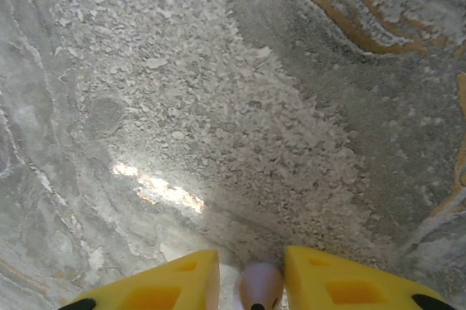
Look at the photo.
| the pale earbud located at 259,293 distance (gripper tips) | 1 cm. |
